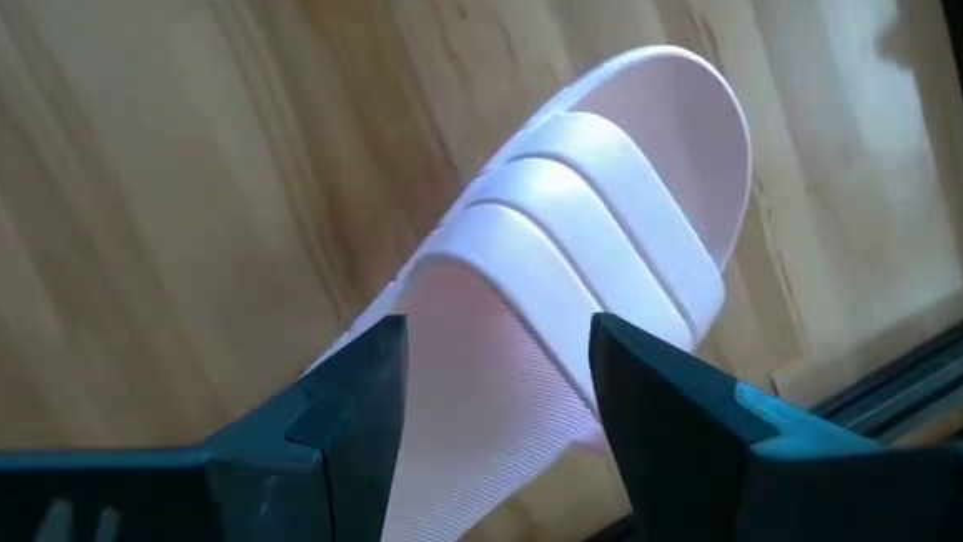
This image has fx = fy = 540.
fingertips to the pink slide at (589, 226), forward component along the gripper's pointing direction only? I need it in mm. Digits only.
61

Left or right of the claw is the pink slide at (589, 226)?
right

